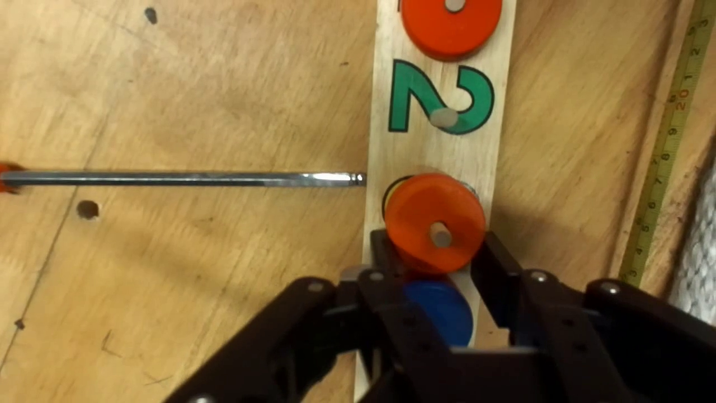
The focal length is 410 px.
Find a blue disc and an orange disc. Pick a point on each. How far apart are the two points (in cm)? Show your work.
Blue disc: pixel (445, 313), depth: about 15.3 cm
Orange disc: pixel (417, 206), depth: about 15.1 cm
Difference in the image plane: about 4.1 cm
Depth difference = 15.3 - 15.1 = 0.2 cm
Straight-line distance = sqrt(difference in the image plane^2 + depth difference^2) = sqrt(4.1^2 + 0.2^2) = 4.1 cm
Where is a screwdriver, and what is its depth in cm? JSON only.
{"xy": [195, 178], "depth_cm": 17.6}
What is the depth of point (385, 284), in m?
0.123
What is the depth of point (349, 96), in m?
0.174
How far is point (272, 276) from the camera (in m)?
0.192
